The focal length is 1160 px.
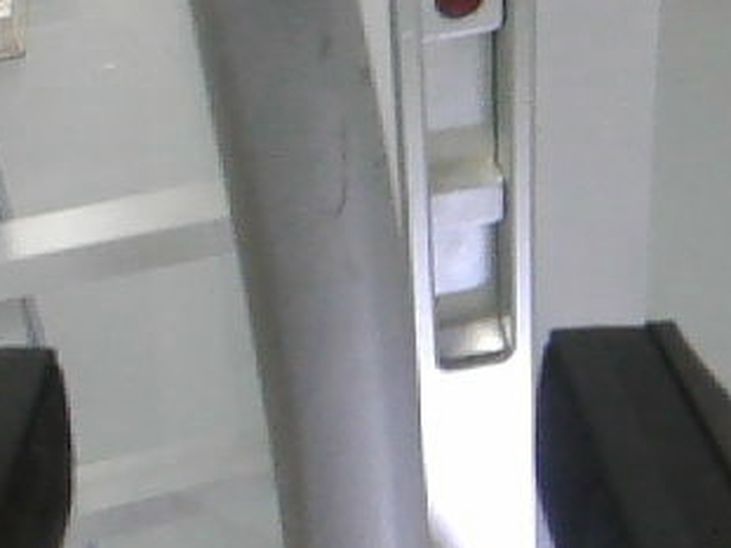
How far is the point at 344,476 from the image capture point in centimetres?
16.1

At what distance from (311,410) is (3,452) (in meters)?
0.063

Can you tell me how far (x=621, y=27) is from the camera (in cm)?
24.6

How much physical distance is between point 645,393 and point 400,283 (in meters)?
0.055

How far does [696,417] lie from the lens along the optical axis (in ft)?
0.324

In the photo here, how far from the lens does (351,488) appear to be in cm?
16.2

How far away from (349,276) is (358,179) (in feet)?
0.040

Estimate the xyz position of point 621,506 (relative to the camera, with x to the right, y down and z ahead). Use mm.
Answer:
(19, 17, 90)

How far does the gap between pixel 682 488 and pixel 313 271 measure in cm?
6.4

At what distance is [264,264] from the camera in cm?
14.7

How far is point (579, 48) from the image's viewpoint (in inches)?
9.72

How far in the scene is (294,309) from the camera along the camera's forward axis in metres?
0.149

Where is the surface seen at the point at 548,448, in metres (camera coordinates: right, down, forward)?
(0.017, 0.016, 0.113)

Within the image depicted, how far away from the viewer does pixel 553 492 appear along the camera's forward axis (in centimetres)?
11.2

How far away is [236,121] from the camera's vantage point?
0.137 metres

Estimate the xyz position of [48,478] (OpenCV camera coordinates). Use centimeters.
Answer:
(-2.9, 1.8, 10.9)
